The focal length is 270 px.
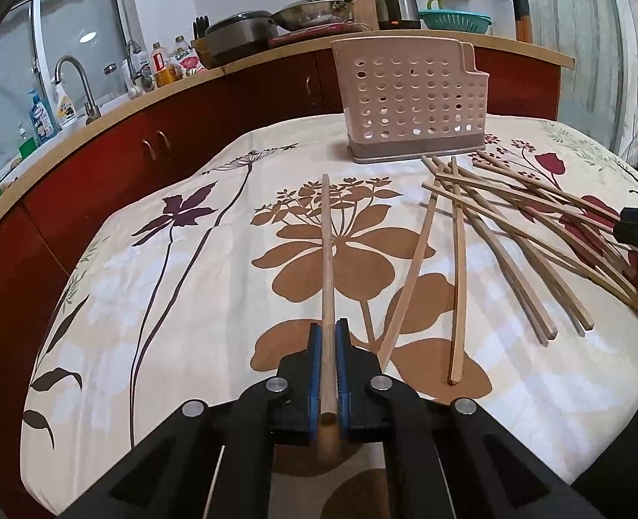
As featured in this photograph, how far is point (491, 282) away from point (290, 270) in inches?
5.49

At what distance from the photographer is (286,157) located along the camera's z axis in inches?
13.98

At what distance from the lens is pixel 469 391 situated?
0.353ft

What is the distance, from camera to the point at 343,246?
0.659 feet

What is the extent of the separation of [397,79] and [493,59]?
0.57m

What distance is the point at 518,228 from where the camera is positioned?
0.545ft

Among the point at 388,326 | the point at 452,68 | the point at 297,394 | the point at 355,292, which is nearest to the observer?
the point at 297,394

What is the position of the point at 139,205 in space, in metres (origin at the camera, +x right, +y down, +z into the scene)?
(-0.300, -0.091, 0.374)

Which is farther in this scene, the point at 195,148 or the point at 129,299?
the point at 195,148

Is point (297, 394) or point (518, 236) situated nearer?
point (297, 394)

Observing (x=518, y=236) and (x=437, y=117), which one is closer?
(x=518, y=236)

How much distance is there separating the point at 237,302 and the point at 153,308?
0.08 m

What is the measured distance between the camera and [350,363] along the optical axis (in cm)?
8.8

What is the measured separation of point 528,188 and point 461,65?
0.15 metres

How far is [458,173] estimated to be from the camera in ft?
0.83

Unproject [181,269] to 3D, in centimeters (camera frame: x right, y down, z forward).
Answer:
(-12.3, 0.8, 22.0)

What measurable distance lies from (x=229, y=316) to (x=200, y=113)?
840mm

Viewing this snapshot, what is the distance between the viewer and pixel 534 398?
0.09m

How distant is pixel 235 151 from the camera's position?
50.4 cm

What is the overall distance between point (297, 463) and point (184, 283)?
16.4cm

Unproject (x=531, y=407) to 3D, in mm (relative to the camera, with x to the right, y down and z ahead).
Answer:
(106, 74, 89)

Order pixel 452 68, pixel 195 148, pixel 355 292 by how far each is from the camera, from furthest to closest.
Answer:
1. pixel 195 148
2. pixel 452 68
3. pixel 355 292

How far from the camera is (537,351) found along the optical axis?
10.9cm
